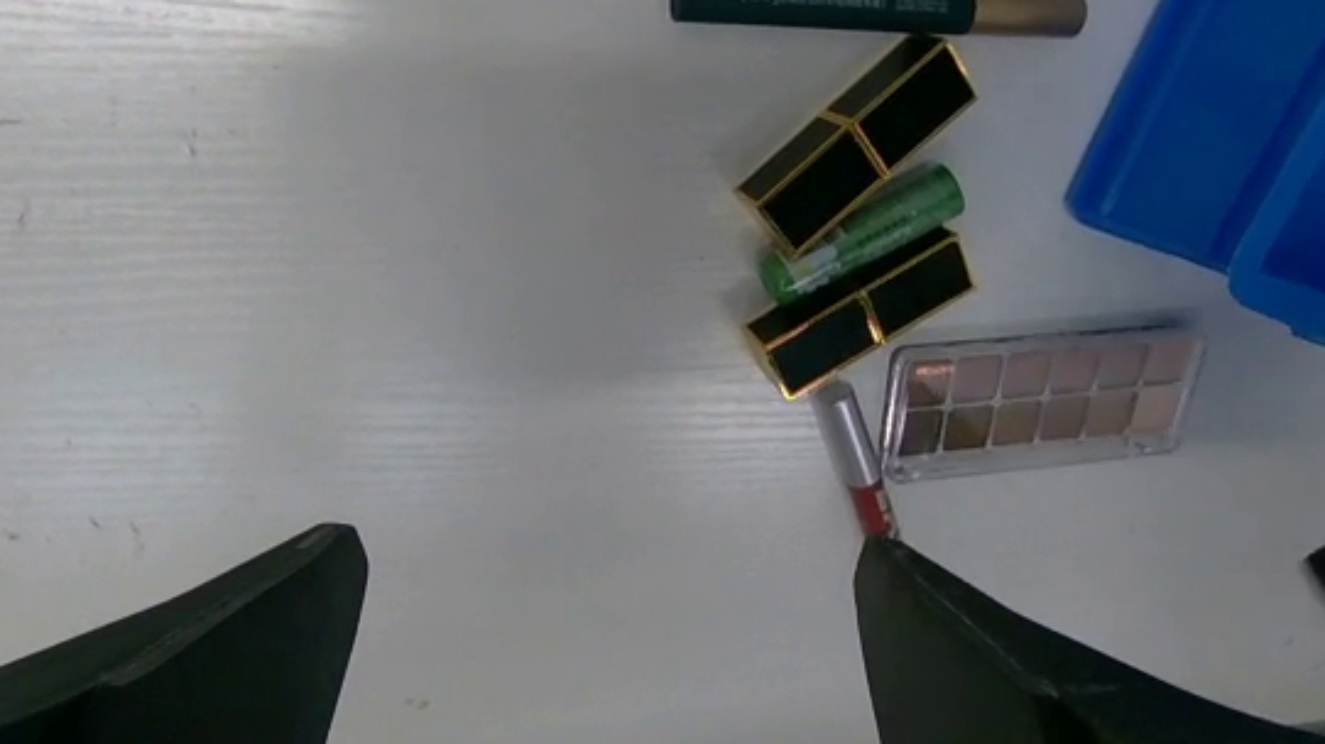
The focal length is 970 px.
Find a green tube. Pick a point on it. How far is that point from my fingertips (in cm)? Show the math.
Where the fingertips would meet: pixel (602, 552), depth ≈ 14.9 cm
Green tube: pixel (922, 197), depth ≈ 30.5 cm
Forward = object depth - fingertip depth = 30.5 - 14.9 = 15.6 cm
Right of the fingertips ≈ 9.5 cm
Down from the fingertips ≈ -9.5 cm
Distance = sqrt(forward^2 + right^2 + down^2) = sqrt(15.6^2 + 9.5^2 + (-9.5)^2) = 20.6 cm
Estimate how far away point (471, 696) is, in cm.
37.3
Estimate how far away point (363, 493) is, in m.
0.324
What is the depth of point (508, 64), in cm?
27.5
